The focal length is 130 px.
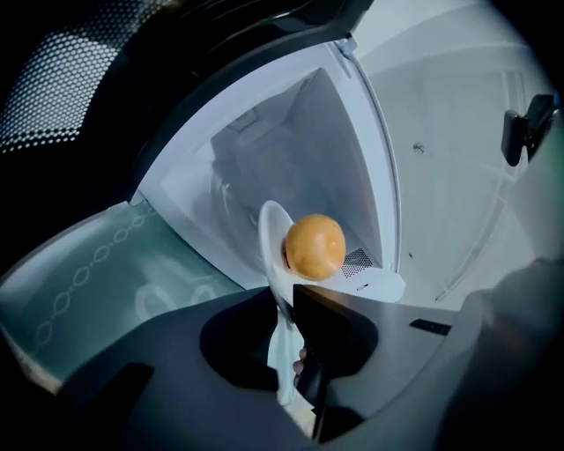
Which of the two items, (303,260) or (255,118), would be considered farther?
(255,118)

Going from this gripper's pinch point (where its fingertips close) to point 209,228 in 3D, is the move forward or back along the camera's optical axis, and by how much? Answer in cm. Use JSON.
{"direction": "forward", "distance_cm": 2.9}

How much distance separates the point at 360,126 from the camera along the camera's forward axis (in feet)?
0.29

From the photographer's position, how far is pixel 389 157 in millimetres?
102

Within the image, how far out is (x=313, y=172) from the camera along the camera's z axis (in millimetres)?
349

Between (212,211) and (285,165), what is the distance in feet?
0.80

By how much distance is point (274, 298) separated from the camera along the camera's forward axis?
92 mm

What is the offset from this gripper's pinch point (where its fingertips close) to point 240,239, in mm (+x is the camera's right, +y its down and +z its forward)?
(-70, -29, 70)

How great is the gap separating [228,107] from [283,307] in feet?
0.51

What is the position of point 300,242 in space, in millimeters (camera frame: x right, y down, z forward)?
(14, 18, 113)

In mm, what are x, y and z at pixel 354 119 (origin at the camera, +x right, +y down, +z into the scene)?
(58, -84, 86)

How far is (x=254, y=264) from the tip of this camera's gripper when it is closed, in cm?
8.6

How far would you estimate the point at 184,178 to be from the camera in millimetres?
125

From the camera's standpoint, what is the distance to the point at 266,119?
8.99 inches

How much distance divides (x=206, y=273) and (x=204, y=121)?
0.17 meters

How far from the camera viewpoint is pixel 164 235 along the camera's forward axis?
0.12 metres

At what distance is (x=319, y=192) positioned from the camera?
1.247ft

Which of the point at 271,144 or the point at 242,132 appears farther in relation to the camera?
the point at 271,144

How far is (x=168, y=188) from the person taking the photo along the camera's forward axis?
0.11m

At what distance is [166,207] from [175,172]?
0.04 meters

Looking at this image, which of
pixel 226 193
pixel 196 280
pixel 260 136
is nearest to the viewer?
pixel 196 280

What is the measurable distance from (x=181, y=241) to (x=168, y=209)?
0.05 m

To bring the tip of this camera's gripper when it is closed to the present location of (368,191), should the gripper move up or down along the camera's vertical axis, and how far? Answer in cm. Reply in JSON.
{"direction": "up", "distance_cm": 8.6}

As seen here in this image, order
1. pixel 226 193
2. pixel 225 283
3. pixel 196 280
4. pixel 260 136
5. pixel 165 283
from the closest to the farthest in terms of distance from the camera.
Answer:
pixel 165 283
pixel 196 280
pixel 225 283
pixel 226 193
pixel 260 136

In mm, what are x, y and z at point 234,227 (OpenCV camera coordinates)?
(-70, 9, 183)

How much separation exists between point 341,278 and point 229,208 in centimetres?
22.7
